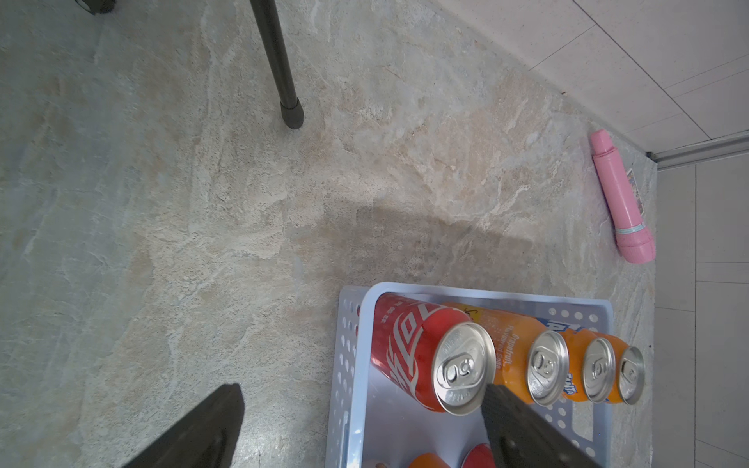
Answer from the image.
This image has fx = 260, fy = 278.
> Am I to the right of the red Coca-Cola can located at (433, 351), meaning I should slide left? Reply YES or NO.
NO.
> Find the distance between the red Coca-Cola can located at (433, 351) and the camera. A rough figure will do.
Around 15 cm.
